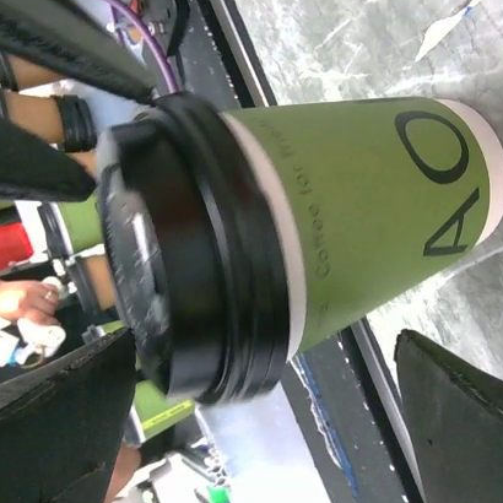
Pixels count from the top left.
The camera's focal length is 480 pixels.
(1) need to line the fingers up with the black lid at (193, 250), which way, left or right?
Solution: left
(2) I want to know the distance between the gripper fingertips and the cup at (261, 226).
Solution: 5.5 cm
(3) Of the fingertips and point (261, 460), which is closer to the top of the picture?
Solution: the fingertips
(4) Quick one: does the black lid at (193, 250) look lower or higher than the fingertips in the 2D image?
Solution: higher
